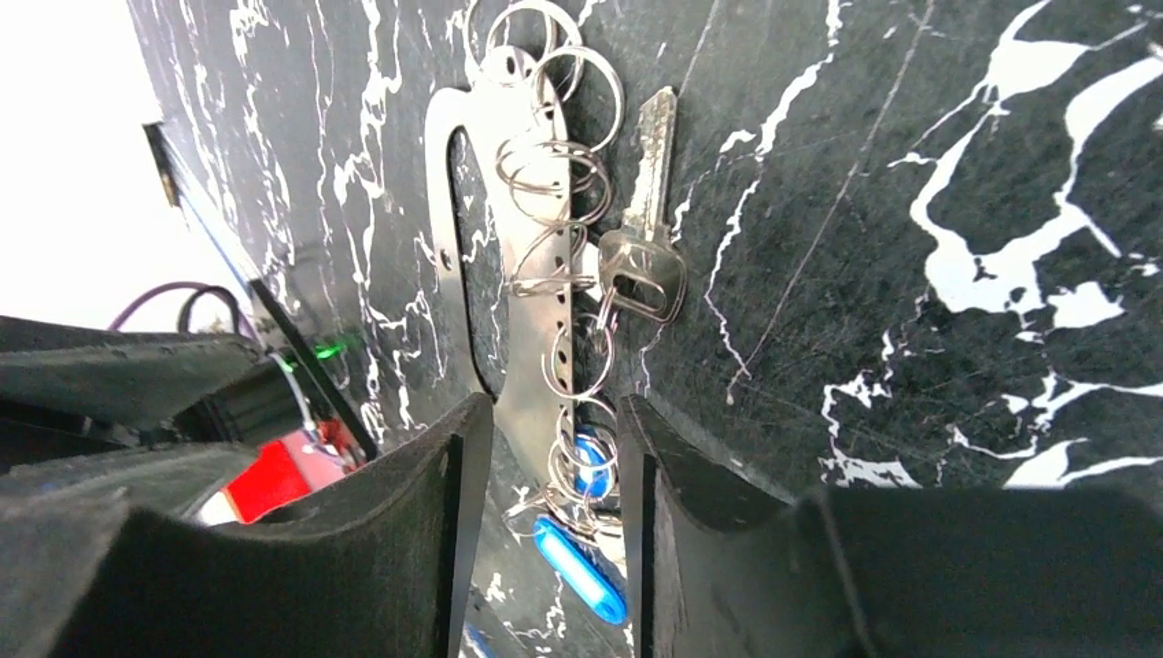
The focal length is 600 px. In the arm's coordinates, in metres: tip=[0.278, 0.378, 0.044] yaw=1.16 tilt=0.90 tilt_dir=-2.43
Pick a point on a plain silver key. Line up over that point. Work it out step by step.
Plain silver key: at (645, 206)
Going straight down, the gripper lands at: (624, 367)
Error right in the image ≈ 0.008 m
Error up in the image ≈ 0.048 m
Image right, in the arm's axes = (cos(yaw), sin(yaw)) = (cos(1.16), sin(1.16)) = (0.399, 0.917)
Image up, in the arm's axes = (-sin(yaw), cos(yaw)) = (-0.917, 0.399)
Move = error right × image right + error up × image up = 0.008 × (0.399, 0.917) + 0.048 × (-0.917, 0.399) = (-0.041, 0.026) m
Target = tip + move = (0.278, 0.378) + (-0.041, 0.026) = (0.237, 0.404) m
Distance to move = √((-0.041)² + 0.026²) = 0.049 m
Already lined up (within 0.02 m)? 0.049 ≥ 0.02, so no
